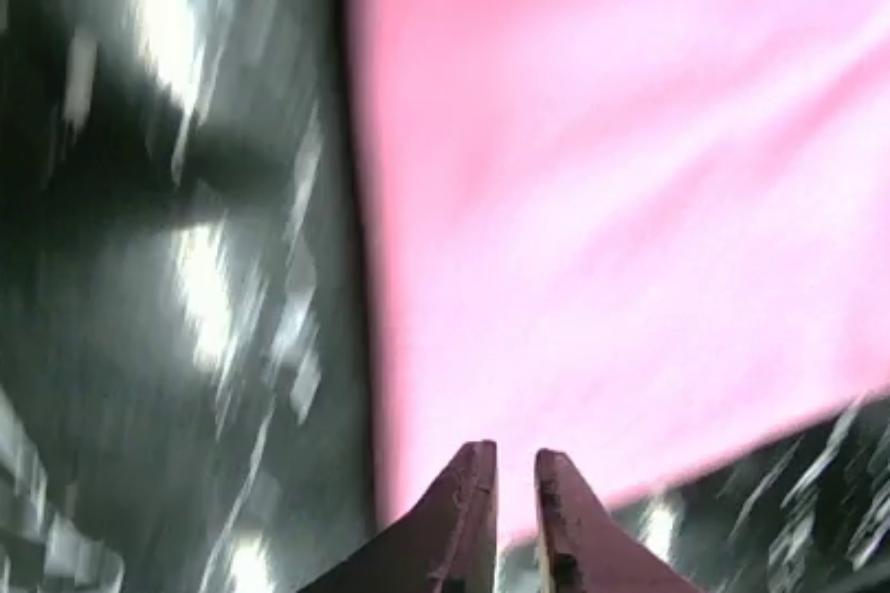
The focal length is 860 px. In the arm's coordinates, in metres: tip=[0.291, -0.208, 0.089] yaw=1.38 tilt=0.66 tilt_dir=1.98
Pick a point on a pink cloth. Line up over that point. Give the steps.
Pink cloth: pixel (691, 64)
Going straight down, the gripper lands at: (343, 298)
Gap right in the image: about 0.096 m
Gap up in the image: about 0.047 m
Image right, in the arm's axes = (cos(yaw), sin(yaw)) = (cos(1.38), sin(1.38)) = (0.190, 0.982)
Image up, in the arm's axes = (-sin(yaw), cos(yaw)) = (-0.982, 0.190)
Move = gap right * image right + gap up * image up = 0.096 * (0.190, 0.982) + 0.047 * (-0.982, 0.190) = (-0.028, 0.103) m
Goal = tip + move = (0.291, -0.208) + (-0.028, 0.103) = (0.263, -0.105) m
Length of the move = sqrt((-0.028)^2 + 0.103^2) = 0.107 m
Already lined up (within 0.02 m)? 0.107 >= 0.02, so no
